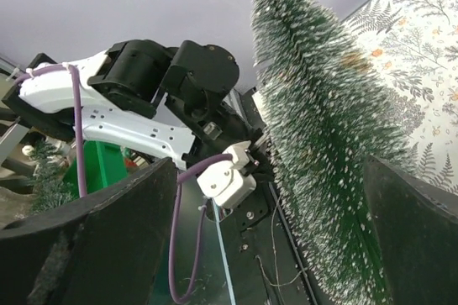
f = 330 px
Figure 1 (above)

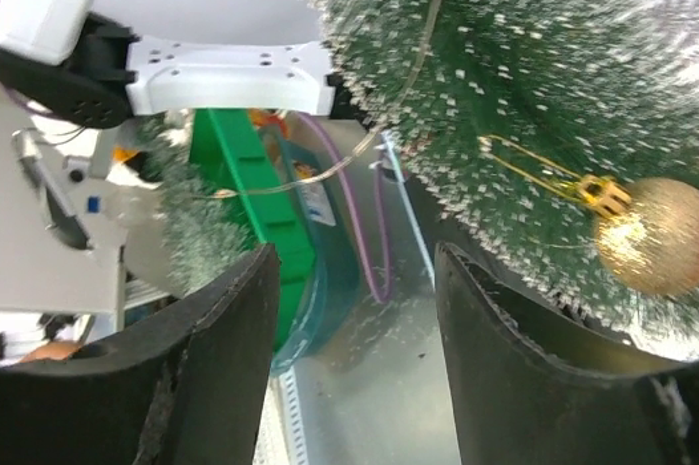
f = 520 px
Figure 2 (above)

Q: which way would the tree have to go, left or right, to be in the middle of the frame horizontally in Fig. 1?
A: left
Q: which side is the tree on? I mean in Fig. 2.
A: right
